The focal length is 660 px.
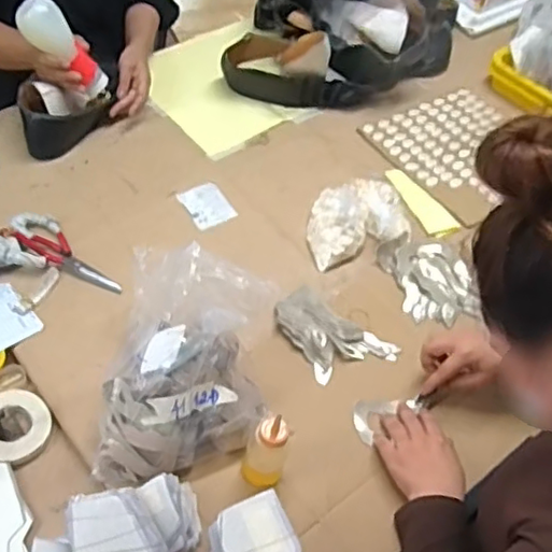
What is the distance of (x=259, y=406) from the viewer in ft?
2.806

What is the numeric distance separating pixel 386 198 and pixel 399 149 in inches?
6.79

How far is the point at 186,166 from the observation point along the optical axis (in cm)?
114.6

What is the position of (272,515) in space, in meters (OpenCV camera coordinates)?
(-0.003, 0.260, 0.693)

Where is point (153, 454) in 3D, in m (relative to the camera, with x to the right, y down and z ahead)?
(-0.149, 0.218, 0.772)

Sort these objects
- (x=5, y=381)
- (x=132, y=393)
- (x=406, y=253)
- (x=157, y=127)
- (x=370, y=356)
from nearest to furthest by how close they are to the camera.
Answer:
(x=132, y=393), (x=5, y=381), (x=370, y=356), (x=406, y=253), (x=157, y=127)

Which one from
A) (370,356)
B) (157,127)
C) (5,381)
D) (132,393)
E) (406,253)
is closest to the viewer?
(132,393)

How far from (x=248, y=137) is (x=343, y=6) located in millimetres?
282

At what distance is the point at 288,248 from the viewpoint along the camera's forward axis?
107.3 cm

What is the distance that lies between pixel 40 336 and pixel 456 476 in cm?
58.6

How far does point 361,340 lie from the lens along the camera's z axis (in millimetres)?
973

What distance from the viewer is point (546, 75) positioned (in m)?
1.295

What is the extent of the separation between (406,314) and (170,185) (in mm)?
435

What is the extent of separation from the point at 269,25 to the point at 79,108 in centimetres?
45.6

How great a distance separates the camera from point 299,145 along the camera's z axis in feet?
4.020

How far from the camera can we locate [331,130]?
1.255 m

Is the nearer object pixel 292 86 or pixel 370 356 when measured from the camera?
pixel 370 356

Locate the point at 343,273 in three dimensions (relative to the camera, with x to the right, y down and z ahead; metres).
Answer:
(0.101, 0.000, 1.051)

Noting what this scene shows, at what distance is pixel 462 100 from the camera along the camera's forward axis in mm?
1341

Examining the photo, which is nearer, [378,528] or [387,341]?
[378,528]

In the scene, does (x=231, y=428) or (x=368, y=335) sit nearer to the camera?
(x=231, y=428)

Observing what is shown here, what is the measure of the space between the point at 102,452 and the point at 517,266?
1.648 feet

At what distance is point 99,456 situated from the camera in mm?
772
